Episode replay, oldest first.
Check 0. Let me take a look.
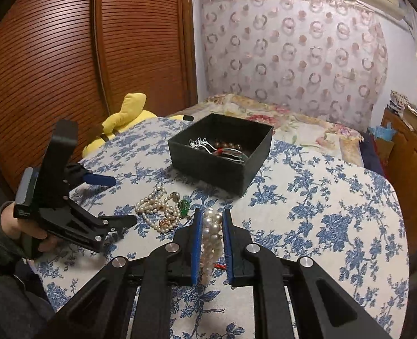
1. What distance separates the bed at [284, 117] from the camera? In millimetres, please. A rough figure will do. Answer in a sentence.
I'd estimate 1158 millimeters.
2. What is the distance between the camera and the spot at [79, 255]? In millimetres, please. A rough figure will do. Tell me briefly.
Depth: 162 millimeters.
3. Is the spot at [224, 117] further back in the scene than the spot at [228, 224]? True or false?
True.
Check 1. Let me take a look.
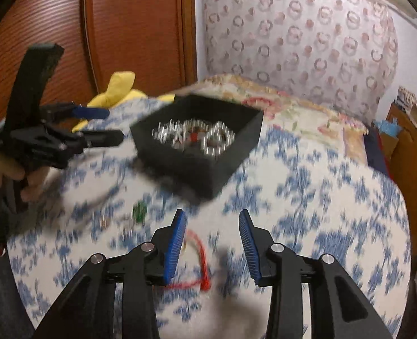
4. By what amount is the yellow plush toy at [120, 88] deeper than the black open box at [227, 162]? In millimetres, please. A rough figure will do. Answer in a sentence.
The gap is 400 millimeters.
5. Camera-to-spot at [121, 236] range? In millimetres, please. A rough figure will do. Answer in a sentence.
Its depth is about 154 millimeters.
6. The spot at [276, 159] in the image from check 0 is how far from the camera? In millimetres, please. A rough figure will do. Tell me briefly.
Around 297 millimeters.
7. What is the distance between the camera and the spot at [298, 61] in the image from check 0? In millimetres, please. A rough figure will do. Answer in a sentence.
The spot at [298, 61] in the image from check 0 sits about 1454 millimeters away.
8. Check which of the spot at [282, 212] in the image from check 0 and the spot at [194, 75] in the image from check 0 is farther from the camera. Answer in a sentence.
The spot at [194, 75] in the image from check 0 is more distant.
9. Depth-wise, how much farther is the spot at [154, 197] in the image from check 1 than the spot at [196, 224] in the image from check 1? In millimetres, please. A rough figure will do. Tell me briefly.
Roughly 25 millimeters.
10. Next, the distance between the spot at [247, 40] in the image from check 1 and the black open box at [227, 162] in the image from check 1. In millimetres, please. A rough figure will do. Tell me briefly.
Looks like 2059 millimeters.
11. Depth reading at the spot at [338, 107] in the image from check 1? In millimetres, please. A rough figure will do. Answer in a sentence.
The spot at [338, 107] in the image from check 1 sits about 1444 millimeters away.
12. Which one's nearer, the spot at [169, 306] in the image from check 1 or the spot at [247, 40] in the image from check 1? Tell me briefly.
Closer: the spot at [169, 306] in the image from check 1
